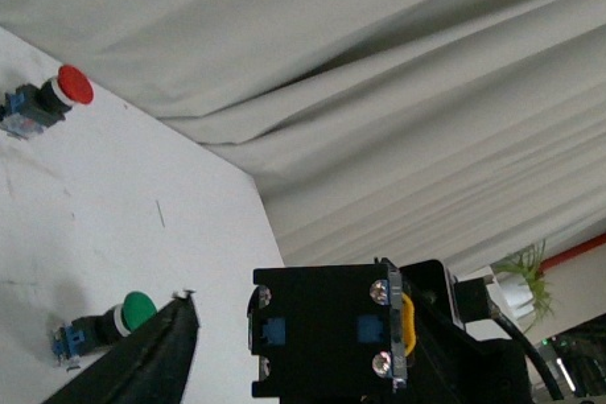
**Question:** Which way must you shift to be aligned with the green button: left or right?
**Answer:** left

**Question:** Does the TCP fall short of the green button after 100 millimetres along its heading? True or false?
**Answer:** true

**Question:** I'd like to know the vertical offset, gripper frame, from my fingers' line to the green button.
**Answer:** 212 millimetres down

